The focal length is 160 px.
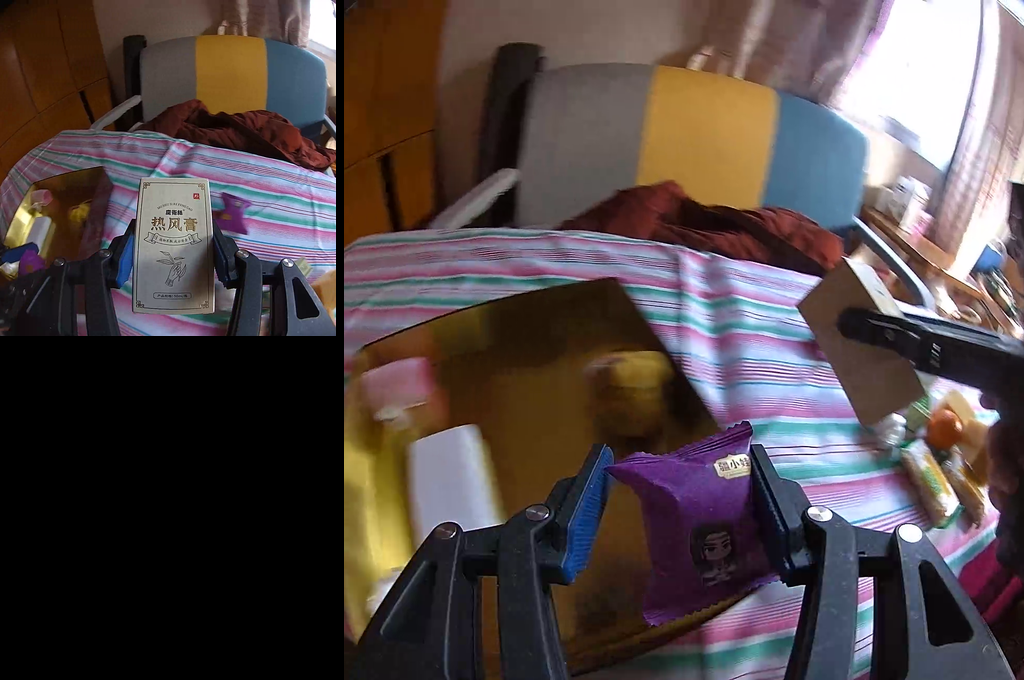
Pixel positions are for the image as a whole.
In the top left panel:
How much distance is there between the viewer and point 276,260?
0.17 m

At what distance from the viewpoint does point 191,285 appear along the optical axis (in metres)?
0.07

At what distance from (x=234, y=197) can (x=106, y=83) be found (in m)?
1.45

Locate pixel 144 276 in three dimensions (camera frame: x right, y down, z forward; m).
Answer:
(-0.015, 0.065, 0.078)

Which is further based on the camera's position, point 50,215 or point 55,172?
point 55,172

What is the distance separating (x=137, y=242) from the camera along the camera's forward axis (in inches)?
3.66

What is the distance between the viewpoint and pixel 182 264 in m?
0.08

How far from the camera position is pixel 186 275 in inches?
3.12

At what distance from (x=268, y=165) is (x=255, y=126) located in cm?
16.7

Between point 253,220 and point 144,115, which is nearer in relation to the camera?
point 253,220

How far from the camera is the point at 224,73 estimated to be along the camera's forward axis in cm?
68.8

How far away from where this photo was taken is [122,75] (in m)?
1.20

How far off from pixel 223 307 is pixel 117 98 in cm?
161.4

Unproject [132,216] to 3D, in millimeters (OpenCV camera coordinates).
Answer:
(-64, 85, 268)

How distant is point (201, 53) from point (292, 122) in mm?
607

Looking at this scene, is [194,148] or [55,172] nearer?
[194,148]

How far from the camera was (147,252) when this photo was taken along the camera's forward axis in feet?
0.29
